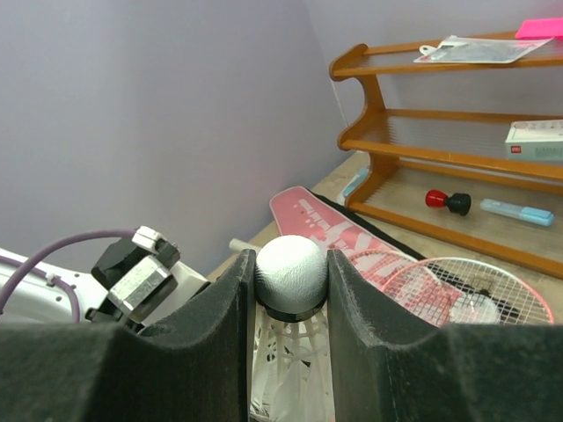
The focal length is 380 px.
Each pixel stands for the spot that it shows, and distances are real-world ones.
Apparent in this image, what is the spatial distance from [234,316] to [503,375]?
64mm

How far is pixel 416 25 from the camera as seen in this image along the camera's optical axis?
69.2 centimetres

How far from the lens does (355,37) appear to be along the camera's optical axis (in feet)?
2.727

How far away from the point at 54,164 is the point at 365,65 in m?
0.610

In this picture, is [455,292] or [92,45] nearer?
[455,292]

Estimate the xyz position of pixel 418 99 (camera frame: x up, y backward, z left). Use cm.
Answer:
(22.6, -76.8, -27.9)

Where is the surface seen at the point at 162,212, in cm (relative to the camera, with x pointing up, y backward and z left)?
(-0.3, -84.6, 26.0)

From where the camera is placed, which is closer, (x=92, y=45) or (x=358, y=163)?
(x=92, y=45)

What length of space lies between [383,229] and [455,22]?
0.386 m

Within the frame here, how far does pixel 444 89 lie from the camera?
0.706m

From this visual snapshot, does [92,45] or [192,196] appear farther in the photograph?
[192,196]

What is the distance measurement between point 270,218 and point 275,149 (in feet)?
0.592

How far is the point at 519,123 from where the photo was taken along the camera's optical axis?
0.537 metres

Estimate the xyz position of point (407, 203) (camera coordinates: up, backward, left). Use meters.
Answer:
(0.016, -0.793, -0.265)

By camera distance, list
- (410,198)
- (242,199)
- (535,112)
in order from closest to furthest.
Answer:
(535,112) → (410,198) → (242,199)

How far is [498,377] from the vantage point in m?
0.031

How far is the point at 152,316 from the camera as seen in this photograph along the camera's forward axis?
29.6 centimetres

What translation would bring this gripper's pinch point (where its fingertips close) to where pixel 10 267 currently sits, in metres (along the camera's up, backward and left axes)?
(-0.044, -0.269, 0.296)

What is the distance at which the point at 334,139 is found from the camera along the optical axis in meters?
1.062

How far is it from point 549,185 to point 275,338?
694 mm

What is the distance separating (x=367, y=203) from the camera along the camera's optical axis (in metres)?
0.855

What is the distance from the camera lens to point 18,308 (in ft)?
1.338

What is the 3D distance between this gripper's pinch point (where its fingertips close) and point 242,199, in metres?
0.804

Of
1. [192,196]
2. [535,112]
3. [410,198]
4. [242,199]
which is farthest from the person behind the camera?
[242,199]

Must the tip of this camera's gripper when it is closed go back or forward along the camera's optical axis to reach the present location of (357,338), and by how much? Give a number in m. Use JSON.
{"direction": "back", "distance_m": 0.078}

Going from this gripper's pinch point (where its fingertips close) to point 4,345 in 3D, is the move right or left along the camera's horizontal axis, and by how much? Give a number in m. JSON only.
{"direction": "left", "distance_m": 0.029}

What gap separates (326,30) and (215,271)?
0.627 meters
